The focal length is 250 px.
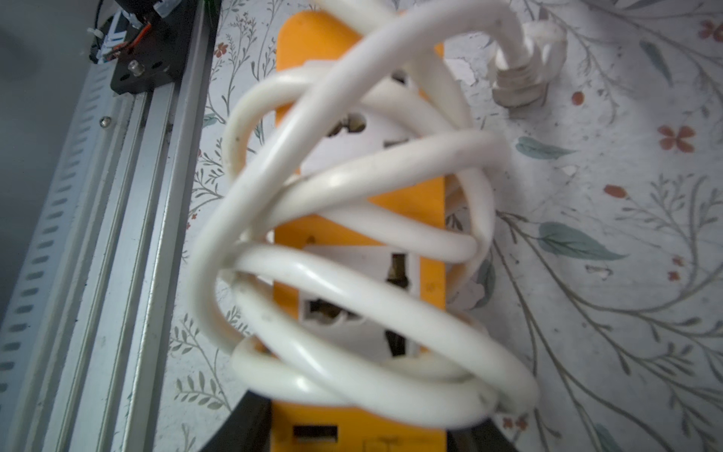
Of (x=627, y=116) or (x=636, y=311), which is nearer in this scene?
(x=636, y=311)

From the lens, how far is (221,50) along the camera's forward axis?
0.220m

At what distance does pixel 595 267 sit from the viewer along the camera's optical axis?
0.356 feet

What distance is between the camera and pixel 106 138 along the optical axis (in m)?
0.217

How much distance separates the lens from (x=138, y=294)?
16.3 cm

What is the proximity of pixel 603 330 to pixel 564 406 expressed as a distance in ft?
0.106

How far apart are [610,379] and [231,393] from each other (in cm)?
16.7

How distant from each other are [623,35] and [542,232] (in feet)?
0.383

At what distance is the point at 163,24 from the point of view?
0.759 ft

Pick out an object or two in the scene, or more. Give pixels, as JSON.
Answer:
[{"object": "cord", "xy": [352, 176]}]

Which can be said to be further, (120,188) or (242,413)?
(120,188)

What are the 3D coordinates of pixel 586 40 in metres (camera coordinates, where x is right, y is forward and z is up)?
(0.128, 0.141, 0.094)

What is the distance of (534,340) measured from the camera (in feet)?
0.348

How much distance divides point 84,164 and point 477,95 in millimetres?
310

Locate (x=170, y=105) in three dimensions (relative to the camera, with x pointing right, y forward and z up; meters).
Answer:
(-0.160, 0.214, 0.092)

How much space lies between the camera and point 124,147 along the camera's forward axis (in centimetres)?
20.9

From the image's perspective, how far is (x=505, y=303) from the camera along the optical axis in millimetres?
113

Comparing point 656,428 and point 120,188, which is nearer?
point 656,428
